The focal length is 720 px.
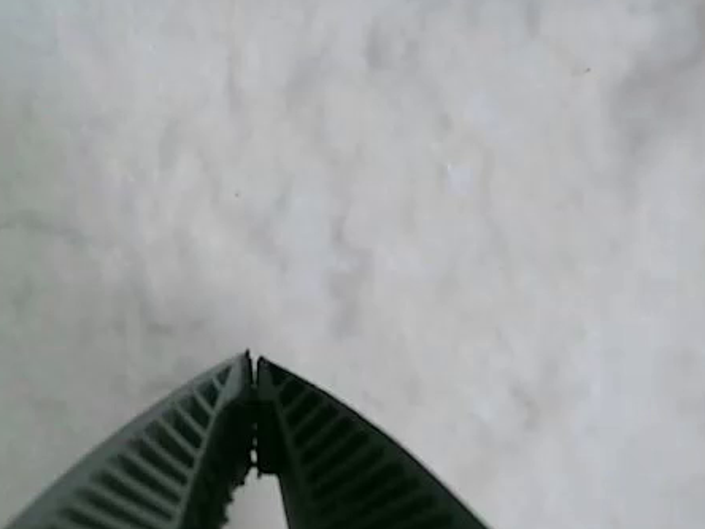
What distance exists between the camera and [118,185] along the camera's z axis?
16.8cm

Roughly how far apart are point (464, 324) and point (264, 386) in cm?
5.1

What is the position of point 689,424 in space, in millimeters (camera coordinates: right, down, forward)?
(65, 31, 145)

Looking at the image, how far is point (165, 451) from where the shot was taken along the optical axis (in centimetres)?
10.2

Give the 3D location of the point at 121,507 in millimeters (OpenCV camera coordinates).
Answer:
(-29, 30, 88)

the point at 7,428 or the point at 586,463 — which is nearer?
the point at 586,463

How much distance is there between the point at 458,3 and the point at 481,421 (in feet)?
0.293

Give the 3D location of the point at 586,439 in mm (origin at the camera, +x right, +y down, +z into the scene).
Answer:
(46, 35, 148)

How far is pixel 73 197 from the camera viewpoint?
0.558ft

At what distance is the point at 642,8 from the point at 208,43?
0.310ft

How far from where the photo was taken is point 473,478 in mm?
151

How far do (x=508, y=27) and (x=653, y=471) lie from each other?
9.4 centimetres

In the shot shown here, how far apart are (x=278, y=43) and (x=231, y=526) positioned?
10.9cm

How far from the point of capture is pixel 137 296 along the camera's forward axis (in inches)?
6.51

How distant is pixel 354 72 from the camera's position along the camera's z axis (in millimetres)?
161

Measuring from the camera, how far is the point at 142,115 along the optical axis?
0.553ft

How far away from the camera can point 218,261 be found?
6.41 inches

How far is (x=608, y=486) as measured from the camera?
0.147 metres
